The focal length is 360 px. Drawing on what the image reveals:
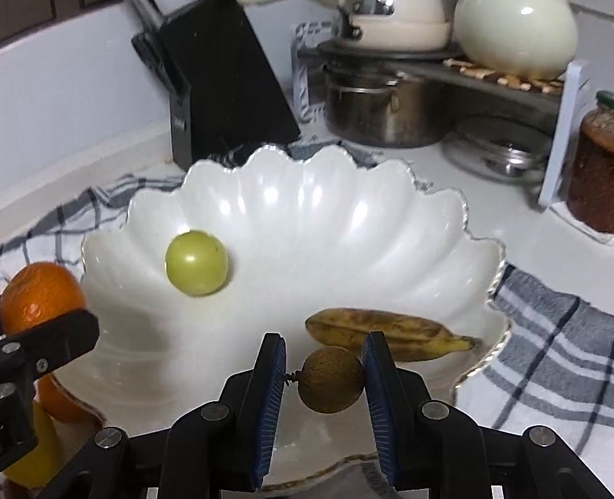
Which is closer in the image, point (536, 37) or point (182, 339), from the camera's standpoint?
point (182, 339)

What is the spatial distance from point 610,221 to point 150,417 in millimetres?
446

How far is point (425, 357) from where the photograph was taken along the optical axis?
0.596 feet

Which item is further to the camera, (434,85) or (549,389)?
(434,85)

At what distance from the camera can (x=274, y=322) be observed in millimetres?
248

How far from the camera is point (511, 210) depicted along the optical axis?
350 millimetres

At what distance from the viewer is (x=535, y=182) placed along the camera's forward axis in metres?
0.392

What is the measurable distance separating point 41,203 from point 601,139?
68.7cm

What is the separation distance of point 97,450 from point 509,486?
89 millimetres

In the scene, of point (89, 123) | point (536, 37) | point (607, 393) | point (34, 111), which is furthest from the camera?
point (89, 123)

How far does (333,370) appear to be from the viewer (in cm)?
11.0

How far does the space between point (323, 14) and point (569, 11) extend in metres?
0.369

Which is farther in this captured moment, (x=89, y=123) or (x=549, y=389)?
(x=89, y=123)

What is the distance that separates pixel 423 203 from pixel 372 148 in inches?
9.43

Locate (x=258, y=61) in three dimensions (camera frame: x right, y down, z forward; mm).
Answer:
(-63, -232, 403)

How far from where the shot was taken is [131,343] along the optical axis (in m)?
0.224

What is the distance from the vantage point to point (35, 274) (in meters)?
0.122

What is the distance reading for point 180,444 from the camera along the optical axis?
63 millimetres

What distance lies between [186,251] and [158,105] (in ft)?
1.095

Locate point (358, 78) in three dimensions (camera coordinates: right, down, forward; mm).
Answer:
(66, -226, 435)

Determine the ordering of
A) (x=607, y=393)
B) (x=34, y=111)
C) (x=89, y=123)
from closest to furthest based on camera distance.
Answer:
(x=607, y=393)
(x=34, y=111)
(x=89, y=123)

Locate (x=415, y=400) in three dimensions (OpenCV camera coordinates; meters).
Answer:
(0.026, 0.037, 0.081)

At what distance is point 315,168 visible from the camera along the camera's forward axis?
31.5 cm
